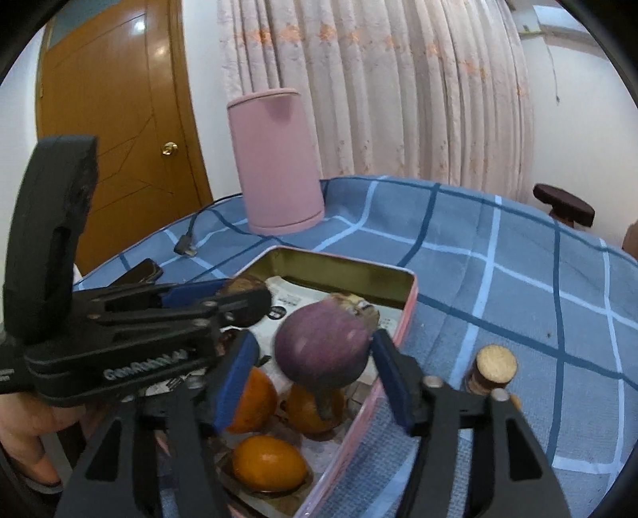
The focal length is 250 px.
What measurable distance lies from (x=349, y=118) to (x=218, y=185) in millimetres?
653

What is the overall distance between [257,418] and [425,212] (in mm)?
330

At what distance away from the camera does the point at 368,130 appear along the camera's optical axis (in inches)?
38.14

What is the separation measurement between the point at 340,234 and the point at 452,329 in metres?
0.212

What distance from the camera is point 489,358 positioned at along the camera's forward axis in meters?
0.123

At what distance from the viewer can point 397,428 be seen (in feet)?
0.412

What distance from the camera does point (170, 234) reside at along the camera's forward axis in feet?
1.293

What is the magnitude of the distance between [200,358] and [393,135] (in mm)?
1242

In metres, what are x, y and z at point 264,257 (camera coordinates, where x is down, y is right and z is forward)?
(-0.016, -0.046, 0.238)

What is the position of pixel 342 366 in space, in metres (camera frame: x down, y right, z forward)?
(0.037, 0.012, 0.092)

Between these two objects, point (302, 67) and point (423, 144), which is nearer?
point (302, 67)

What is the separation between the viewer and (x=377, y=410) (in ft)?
0.456

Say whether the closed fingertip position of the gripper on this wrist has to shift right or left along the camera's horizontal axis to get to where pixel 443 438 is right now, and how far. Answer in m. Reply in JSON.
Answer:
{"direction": "right", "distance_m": 0.031}

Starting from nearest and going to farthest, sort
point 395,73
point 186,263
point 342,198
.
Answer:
point 186,263, point 342,198, point 395,73

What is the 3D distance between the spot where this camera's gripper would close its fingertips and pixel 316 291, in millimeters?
120

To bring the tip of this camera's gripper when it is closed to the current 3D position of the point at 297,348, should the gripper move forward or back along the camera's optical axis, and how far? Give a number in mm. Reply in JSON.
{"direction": "back", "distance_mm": 36}

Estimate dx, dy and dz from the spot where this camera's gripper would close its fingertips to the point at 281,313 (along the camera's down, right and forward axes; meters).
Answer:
(0.002, -0.029, 0.099)

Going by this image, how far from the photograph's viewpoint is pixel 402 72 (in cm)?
83.7

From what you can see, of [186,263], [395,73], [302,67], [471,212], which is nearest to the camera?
[471,212]

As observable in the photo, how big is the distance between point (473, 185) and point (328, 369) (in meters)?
1.760

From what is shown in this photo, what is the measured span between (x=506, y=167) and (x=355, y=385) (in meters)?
2.161

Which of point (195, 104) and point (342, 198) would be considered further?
point (195, 104)

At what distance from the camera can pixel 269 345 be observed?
197 mm

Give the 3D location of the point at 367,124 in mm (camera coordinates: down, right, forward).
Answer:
(-679, 254, 951)

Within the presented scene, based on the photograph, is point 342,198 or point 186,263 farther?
point 342,198

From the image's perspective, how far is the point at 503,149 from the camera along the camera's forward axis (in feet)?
4.181

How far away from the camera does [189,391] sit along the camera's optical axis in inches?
2.67
